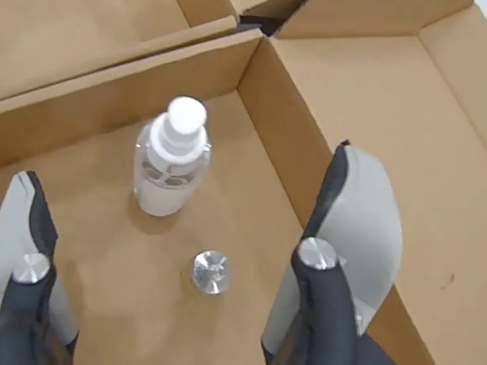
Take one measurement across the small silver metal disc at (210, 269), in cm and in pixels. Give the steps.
Physical span ≈ 3.1 cm
Edges: (210, 250), (210, 294)
Apparent span = 294 - 250 = 44 px
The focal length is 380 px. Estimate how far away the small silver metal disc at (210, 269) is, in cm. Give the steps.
Depth = focal length · physical span / apparent span = 380 · 3.1 / 44 = 26.8 cm
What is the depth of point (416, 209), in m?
0.260
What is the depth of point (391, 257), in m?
0.089
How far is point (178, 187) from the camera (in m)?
0.208
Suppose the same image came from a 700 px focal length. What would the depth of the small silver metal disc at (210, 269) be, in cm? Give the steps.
Depth = focal length · physical span / apparent span = 700 · 3.1 / 44 = 49.3 cm
